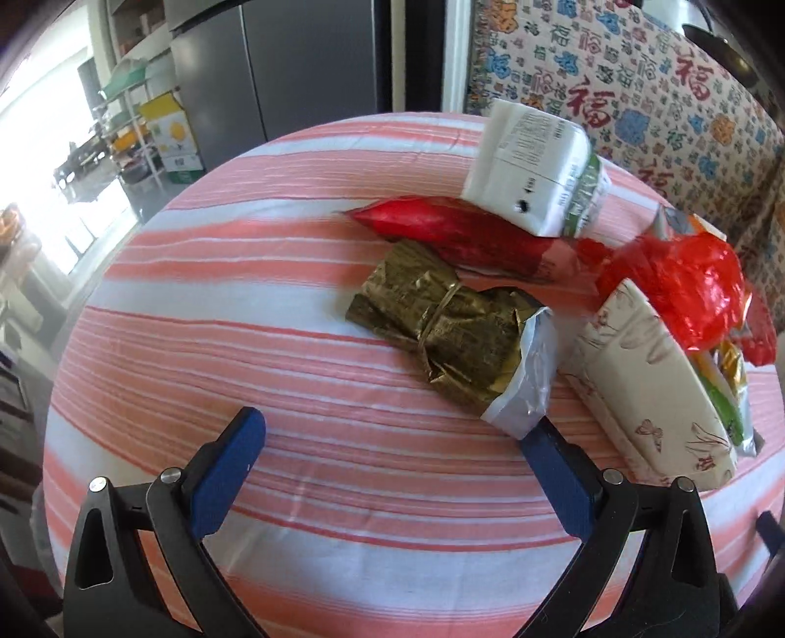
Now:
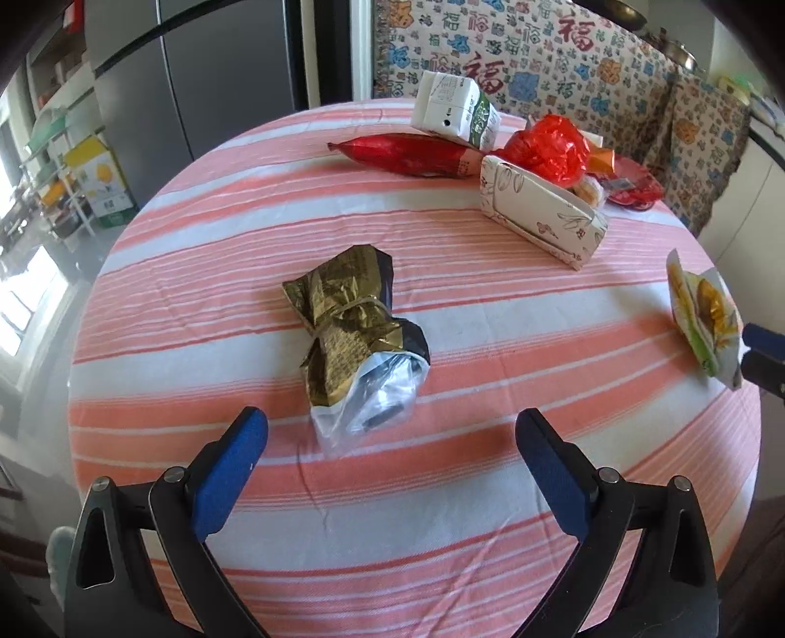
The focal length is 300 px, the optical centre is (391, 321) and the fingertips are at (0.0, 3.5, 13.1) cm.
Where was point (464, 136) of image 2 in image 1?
[552, 229]
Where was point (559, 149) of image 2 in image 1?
[708, 307]
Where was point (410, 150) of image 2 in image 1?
[464, 233]
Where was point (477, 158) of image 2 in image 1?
[569, 259]
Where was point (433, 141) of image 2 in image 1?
[501, 224]
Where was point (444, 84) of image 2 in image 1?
[527, 128]
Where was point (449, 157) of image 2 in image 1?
[524, 252]
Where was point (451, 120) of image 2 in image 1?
[531, 202]
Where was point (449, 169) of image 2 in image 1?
[522, 269]
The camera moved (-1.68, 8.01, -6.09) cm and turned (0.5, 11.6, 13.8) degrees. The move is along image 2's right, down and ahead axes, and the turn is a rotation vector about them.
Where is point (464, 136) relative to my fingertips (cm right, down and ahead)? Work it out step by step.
In image 1: (552, 229)
Lens distortion: too large to triangulate
Estimated depth ≈ 16.5 cm
Right of the camera ≈ 4.8 cm
Down from the camera ≈ -12.0 cm
Offset = (right, down, depth) − fingertips = (4.8, -12.0, 16.5) − (0.0, 3.5, 13.1) = (4.8, -15.5, 3.4) cm
Would closing now pinch that exact spot? no
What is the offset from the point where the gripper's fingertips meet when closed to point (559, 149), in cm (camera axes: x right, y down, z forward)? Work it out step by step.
In image 1: (708, 307)
Lens distortion: too large to triangulate
Estimated depth ≈ 13.8 cm
Right of the camera ≈ 10.1 cm
Down from the camera ≈ -10.3 cm
Offset = (right, down, depth) − fingertips = (10.1, -10.3, 13.8) − (0.0, 3.5, 13.1) = (10.1, -13.8, 0.7) cm
Would closing now pinch that exact spot? no
